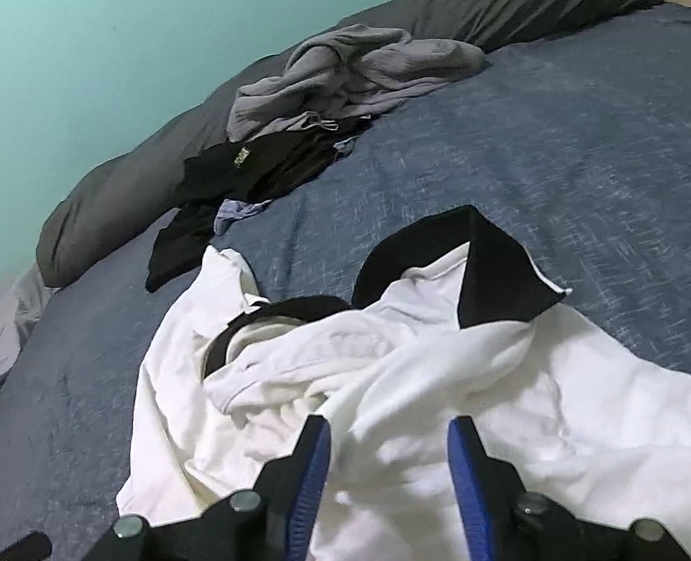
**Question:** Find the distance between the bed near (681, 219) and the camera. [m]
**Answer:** ~0.19 m

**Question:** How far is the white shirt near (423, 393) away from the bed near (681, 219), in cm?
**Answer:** ~21 cm

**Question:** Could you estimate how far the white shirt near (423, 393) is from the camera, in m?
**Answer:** ~0.13 m

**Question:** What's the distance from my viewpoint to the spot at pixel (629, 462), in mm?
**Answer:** ~103 mm

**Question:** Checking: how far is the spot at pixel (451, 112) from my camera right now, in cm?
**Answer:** ~52 cm

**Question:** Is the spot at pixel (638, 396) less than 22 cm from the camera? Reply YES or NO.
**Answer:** YES

